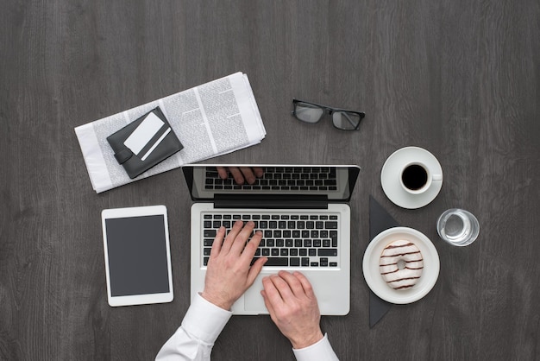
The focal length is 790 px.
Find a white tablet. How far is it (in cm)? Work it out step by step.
Position in the image: (137, 256)
Edges: (133, 207), (141, 304)
Apparent size = √((141 - 133)² + (304 - 207)²) = 97 px
Physical size ≈ 19.9 cm
Distance = focal length · physical size / apparent size = 790 · 19.9 / 97 = 162.1 cm
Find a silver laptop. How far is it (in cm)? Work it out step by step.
Position in the image: (282, 223)
Edges: (191, 193), (349, 250)
Apparent size = √((349 - 191)² + (250 - 193)²) = 168 px
Physical size ≈ 34.3 cm
Distance = focal length · physical size / apparent size = 790 · 34.3 / 168 = 161.3 cm
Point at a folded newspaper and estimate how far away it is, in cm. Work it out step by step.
Position in the image: (191, 123)
Edges: (84, 157), (256, 105)
Apparent size = √((256 - 84)² + (157 - 105)²) = 180 px
Physical size ≈ 37.2 cm
Distance = focal length · physical size / apparent size = 790 · 37.2 / 180 = 163.3 cm
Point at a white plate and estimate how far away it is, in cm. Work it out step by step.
Position in the image: (378, 278)
Edges: (363, 261), (438, 271)
Apparent size = √((438 - 363)² + (271 - 261)²) = 76 px
Physical size ≈ 15.4 cm
Distance = focal length · physical size / apparent size = 790 · 15.4 / 76 = 160.1 cm
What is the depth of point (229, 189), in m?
1.580
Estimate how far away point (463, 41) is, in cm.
163.2
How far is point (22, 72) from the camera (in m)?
1.636
